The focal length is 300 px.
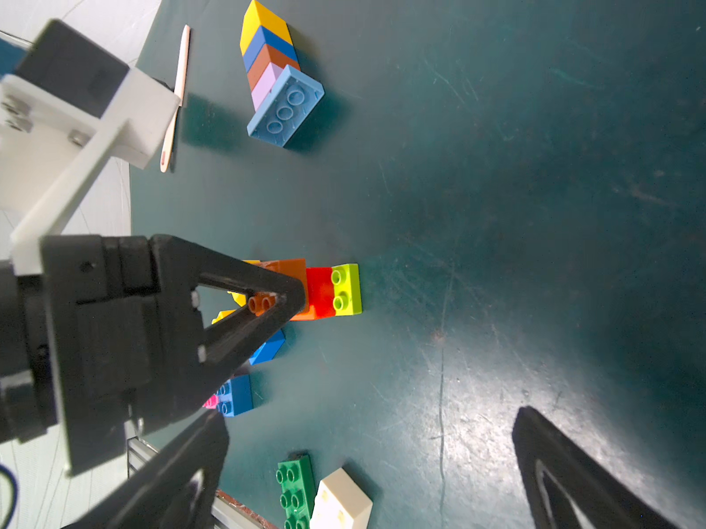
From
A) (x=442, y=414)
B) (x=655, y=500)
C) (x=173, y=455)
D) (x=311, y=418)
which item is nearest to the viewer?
(x=173, y=455)

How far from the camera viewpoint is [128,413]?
0.104 meters

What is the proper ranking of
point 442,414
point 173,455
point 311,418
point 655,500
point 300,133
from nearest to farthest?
point 173,455 → point 655,500 → point 442,414 → point 311,418 → point 300,133

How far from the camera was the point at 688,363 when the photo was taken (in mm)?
101

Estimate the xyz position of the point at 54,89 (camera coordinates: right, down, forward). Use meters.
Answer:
(-0.107, -0.058, 0.109)

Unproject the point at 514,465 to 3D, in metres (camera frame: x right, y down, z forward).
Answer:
(0.075, 0.087, 0.136)

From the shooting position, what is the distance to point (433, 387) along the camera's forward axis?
0.539 feet

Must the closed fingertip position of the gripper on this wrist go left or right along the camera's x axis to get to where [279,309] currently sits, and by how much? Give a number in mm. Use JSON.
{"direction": "left", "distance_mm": 41}

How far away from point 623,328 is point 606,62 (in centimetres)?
10.1

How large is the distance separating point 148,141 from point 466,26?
16.7 centimetres

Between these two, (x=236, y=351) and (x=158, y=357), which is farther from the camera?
(x=236, y=351)

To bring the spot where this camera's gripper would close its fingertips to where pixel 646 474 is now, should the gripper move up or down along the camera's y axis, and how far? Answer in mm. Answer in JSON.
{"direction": "down", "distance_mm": 23}

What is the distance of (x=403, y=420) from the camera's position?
17.6cm

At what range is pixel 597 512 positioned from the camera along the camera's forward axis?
2.39 inches

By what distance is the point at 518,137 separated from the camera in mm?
139

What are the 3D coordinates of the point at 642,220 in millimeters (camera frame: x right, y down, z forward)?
(111, -16, 110)

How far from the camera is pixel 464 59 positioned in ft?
0.518

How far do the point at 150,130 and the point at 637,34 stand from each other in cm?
20.2

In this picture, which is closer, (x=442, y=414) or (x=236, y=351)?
(x=236, y=351)

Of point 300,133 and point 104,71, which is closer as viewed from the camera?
point 104,71

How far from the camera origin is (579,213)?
12.3 centimetres

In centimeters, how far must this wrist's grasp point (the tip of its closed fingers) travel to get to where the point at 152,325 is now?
8.2

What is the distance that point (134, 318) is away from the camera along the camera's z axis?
10.4 centimetres

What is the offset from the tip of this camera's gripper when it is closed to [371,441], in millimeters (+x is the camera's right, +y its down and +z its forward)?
(9, 57, 96)

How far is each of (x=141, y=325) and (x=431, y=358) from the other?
135 millimetres

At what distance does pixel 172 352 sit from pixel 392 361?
11.9cm

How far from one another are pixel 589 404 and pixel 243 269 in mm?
159
